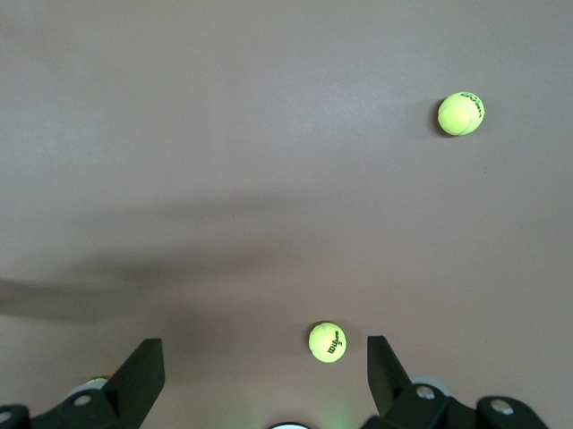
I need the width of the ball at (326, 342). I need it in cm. The ball at (326, 342) measures 6.9 centimetres across.
